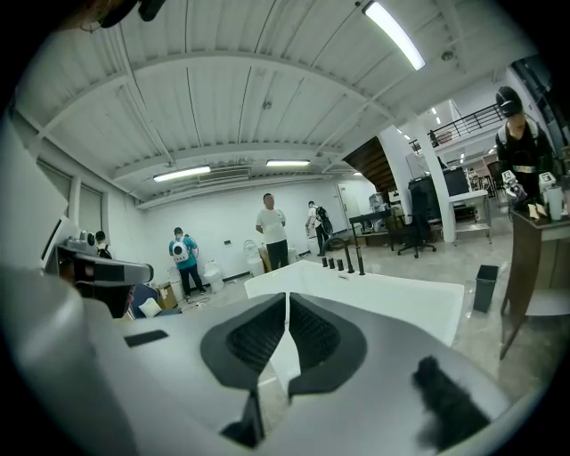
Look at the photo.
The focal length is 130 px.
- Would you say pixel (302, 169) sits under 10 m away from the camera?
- yes
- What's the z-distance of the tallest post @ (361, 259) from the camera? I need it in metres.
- Looks like 0.82 m.
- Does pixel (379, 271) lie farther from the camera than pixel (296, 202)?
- no
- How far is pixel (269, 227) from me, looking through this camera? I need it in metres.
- About 2.54 m from the camera.
